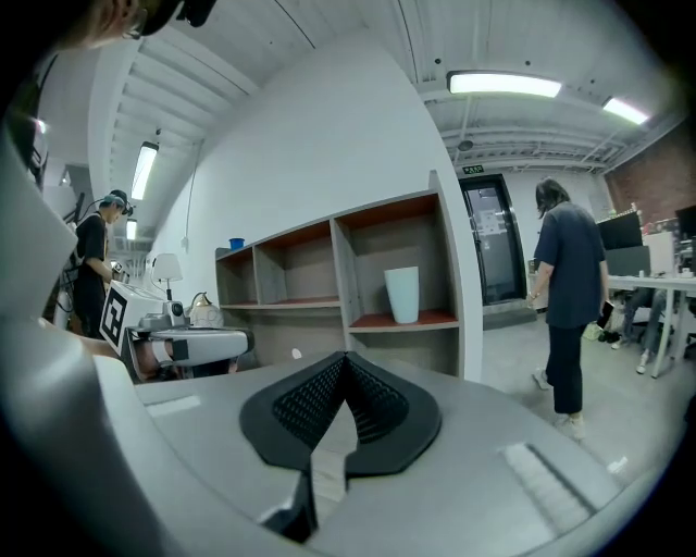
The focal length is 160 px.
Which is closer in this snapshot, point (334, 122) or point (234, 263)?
point (334, 122)

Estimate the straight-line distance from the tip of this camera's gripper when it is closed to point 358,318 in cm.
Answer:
35.0

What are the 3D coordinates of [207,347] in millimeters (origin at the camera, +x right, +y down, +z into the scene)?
(-131, 69, 117)

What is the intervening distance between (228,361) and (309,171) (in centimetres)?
67.0

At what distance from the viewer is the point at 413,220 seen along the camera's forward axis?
1.438ft

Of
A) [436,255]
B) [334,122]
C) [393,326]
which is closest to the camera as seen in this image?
[393,326]

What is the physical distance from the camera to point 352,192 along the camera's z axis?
0.51 m

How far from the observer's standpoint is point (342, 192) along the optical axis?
1.737 feet

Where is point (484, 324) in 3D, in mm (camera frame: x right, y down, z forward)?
(2298, 859, 2233)

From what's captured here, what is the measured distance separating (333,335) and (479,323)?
45.5 cm

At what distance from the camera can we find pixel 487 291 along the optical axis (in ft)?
7.90

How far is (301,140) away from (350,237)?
0.55 meters

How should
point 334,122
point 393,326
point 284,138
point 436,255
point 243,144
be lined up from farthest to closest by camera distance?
point 243,144 → point 284,138 → point 334,122 → point 436,255 → point 393,326

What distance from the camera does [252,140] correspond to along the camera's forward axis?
758 mm

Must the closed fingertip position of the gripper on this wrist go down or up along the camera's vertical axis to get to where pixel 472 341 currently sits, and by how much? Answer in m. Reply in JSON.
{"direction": "down", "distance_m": 0.139}

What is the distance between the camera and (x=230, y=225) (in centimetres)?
81.2

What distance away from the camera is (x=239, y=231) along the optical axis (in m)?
0.77

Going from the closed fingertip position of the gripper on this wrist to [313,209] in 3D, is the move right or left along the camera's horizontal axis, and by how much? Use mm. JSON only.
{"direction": "left", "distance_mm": 120}

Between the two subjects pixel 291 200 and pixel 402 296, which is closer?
pixel 402 296

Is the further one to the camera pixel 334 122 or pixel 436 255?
pixel 334 122

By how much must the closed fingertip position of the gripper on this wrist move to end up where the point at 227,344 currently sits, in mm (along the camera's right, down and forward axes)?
(-108, 14, 23)

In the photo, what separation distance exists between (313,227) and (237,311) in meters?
0.60

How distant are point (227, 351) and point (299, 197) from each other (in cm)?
61.1

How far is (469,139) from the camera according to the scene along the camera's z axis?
1.49m

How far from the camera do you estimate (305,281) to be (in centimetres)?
59.1

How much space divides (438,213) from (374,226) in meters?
0.19

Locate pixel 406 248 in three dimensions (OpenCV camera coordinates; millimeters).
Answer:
(165, -72, 450)
